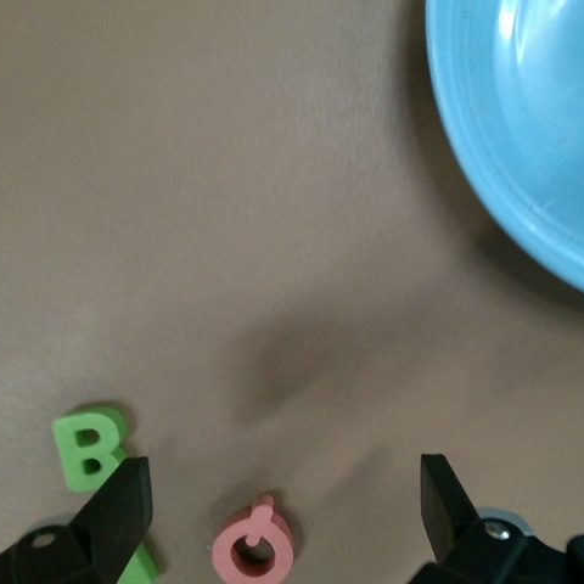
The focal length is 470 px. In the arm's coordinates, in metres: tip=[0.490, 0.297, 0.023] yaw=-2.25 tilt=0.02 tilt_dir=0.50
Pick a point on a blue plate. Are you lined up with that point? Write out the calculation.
Blue plate: at (570, 97)
Where the gripper would land: (290, 434)
Gap right in the picture ~ 0.104 m
Gap up in the picture ~ 0.129 m
Picture right, in the arm's axes = (cos(yaw), sin(yaw)) = (cos(-2.25), sin(-2.25)) = (-0.628, -0.778)
Picture up, in the arm's axes = (-sin(yaw), cos(yaw)) = (0.778, -0.628)
Move = gap right * picture right + gap up * picture up = 0.104 * (-0.628, -0.778) + 0.129 * (0.778, -0.628) = (0.035, -0.162) m
Target = tip + move = (0.490, 0.297) + (0.035, -0.162) = (0.525, 0.135) m
Distance to move = sqrt(0.035**2 + (-0.162)**2) = 0.166 m
Lined up (within 0.02 m)? 0.166 >= 0.02, so no
